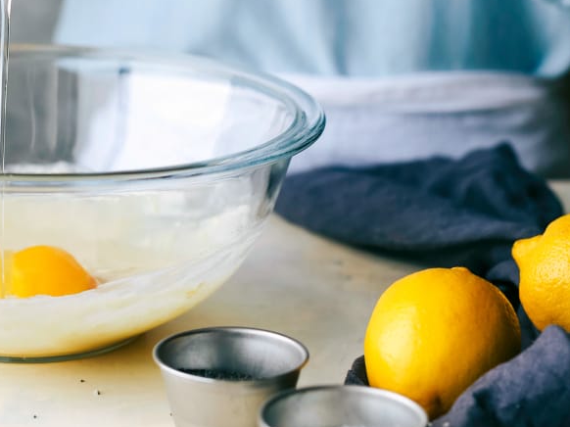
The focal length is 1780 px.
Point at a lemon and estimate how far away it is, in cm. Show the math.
Pixel: (438, 335)
Opposite edges: (367, 370), (507, 301)
Span in the image = √((507 − 367)² + (370 − 301)²) = 156 px
Actual span ≈ 6.1 cm
Distance from the camera = focal length × actual span ÷ span in the image = 1780 × 6.1 ÷ 156 = 69.6 cm
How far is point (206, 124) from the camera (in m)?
0.916
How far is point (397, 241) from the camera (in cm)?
88.8
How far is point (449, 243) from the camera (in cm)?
86.8
